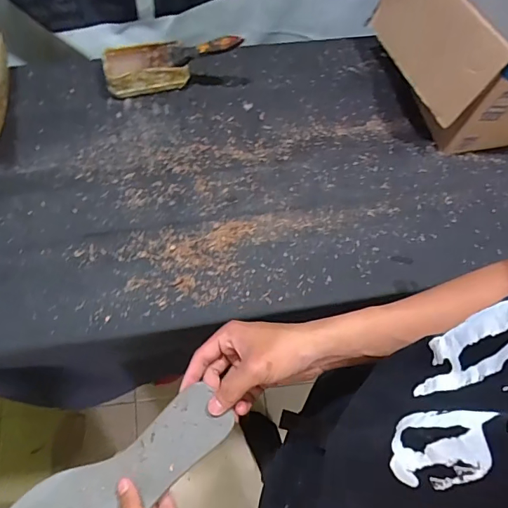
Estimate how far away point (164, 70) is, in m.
0.626
